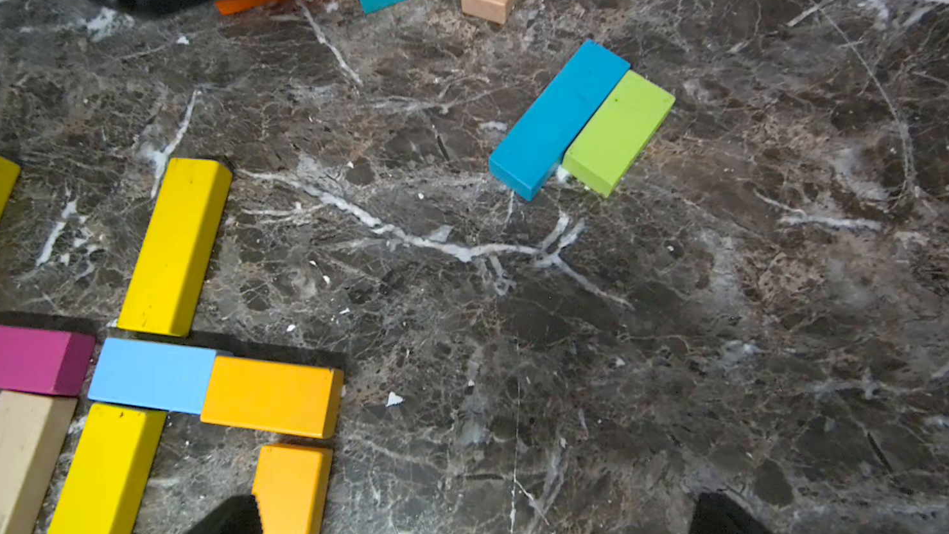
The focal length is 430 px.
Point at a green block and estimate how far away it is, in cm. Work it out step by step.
Position in the image: (619, 131)
Opposite edges: (581, 182), (652, 83)
Apparent size = √((652 - 581)² + (182 - 83)²) = 122 px
Real size ≈ 6.5 cm
Depth = focal length · real size / apparent size = 430 · 6.5 / 122 = 22.9 cm
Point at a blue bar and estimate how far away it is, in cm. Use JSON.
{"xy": [559, 119], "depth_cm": 23.4}
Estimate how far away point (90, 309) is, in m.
0.238
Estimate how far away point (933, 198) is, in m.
0.222
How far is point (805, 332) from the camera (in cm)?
20.8
